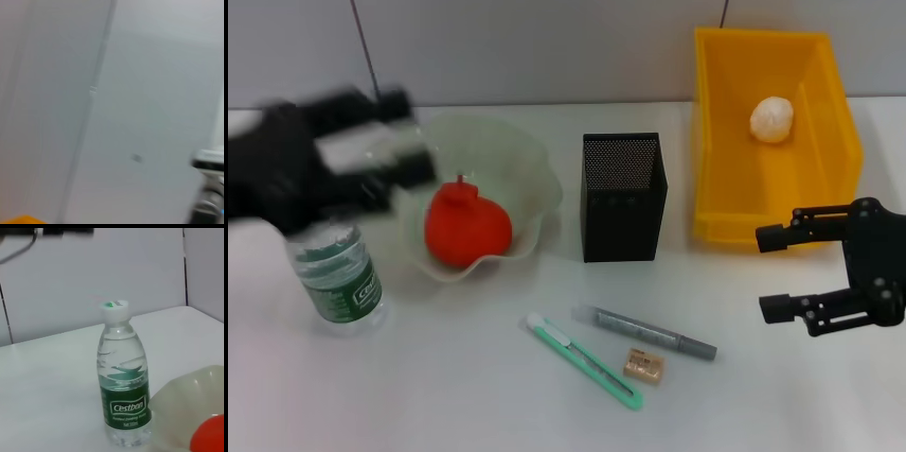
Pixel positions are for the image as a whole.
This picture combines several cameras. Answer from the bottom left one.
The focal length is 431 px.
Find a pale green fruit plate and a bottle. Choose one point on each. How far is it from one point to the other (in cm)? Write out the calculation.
Pale green fruit plate: pixel (177, 403), depth ≈ 54.0 cm
Bottle: pixel (123, 387), depth ≈ 50.0 cm
Offset across the image ≈ 7.5 cm
Depth offset = 54.0 − 50.0 = 4.0 cm
Straight-line distance = √(offset across the image² + depth offset²) = √(7.5² + 4.0²) = 8.5 cm
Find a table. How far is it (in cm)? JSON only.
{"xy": [29, 415], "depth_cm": 64.4}
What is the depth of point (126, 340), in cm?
49.3
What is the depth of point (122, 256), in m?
0.92
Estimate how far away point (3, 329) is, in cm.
91.8
